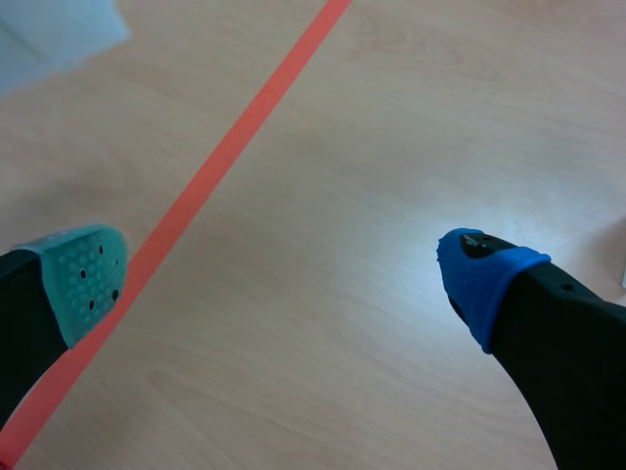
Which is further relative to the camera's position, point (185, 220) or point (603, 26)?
point (603, 26)

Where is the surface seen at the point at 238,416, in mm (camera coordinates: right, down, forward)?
(-49, 111, 231)

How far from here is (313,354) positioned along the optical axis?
243 millimetres

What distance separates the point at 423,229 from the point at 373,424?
0.13 metres

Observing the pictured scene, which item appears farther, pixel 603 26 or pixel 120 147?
pixel 603 26

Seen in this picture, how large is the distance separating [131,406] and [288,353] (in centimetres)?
10.1

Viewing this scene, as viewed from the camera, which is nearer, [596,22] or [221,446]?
[221,446]

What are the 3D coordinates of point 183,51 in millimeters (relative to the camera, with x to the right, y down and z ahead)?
(-124, -166, 346)

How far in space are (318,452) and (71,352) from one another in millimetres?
171

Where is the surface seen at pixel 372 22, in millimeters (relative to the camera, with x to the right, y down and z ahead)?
(49, -197, 354)

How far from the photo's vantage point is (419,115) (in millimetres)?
312

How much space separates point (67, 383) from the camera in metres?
0.24

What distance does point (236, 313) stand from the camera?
25.5 centimetres

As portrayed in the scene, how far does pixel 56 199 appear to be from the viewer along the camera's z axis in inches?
11.46

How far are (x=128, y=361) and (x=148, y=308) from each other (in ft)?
0.12

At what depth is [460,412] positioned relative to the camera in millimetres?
228

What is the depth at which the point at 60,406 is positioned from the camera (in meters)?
0.23

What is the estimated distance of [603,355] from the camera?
0.06 m

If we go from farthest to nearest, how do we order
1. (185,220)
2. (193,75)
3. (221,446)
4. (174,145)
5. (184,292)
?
(193,75)
(174,145)
(185,220)
(184,292)
(221,446)

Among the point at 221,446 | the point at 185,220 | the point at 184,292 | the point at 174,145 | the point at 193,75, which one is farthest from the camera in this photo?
the point at 193,75

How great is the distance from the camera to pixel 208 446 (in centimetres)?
22.5

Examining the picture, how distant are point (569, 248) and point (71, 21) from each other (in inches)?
18.85
